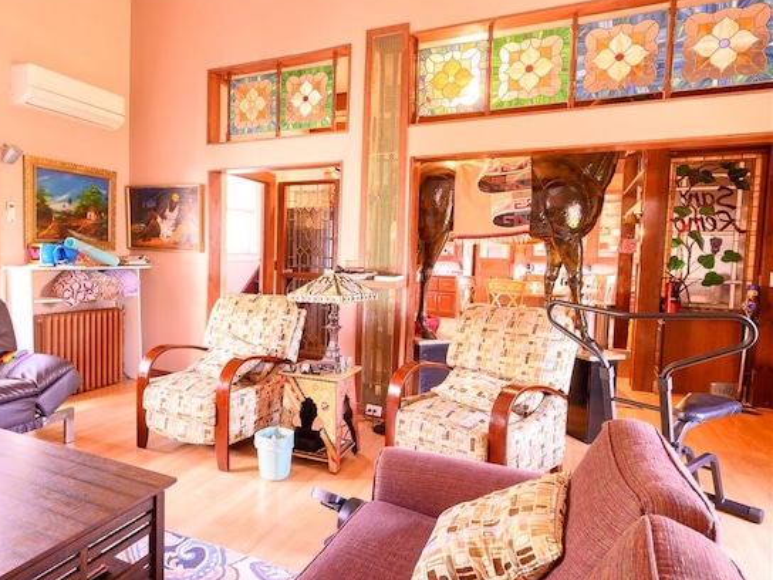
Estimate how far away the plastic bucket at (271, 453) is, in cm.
283.2
